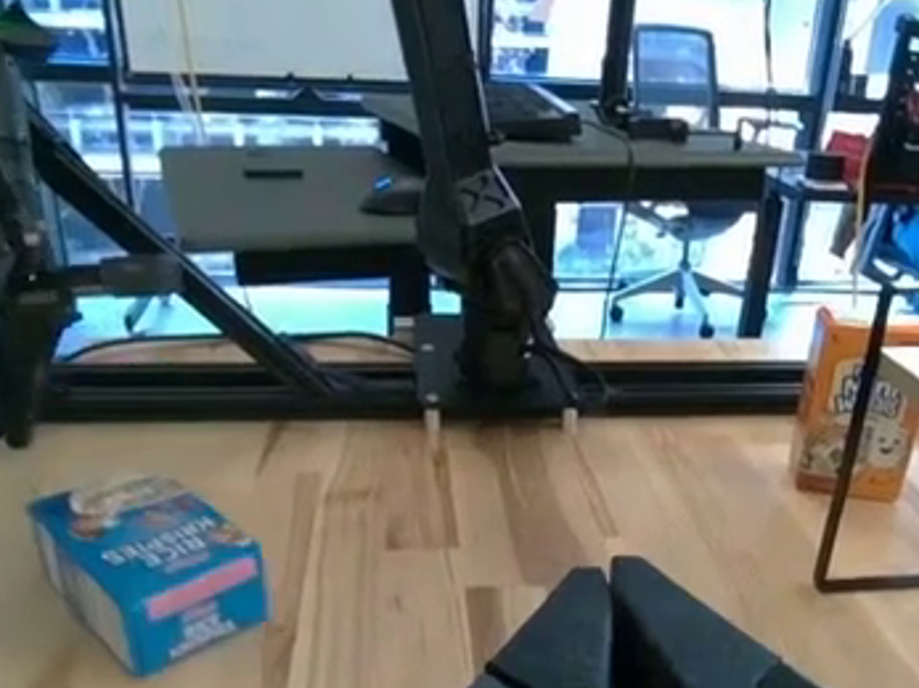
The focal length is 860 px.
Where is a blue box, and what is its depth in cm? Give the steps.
Pixel: (154, 564)
Edges: (67, 599), (231, 523)
Apparent size = sqrt((231 - 67)^2 + (599 - 523)^2) = 181 px
True size ≈ 8.9 cm
Depth = focal length * true size / apparent size = 860 * 8.9 / 181 = 42.3 cm
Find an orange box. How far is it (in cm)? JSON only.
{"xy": [843, 334], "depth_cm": 55.7}
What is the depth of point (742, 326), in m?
3.081
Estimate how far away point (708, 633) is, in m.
0.080
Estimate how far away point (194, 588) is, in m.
0.398
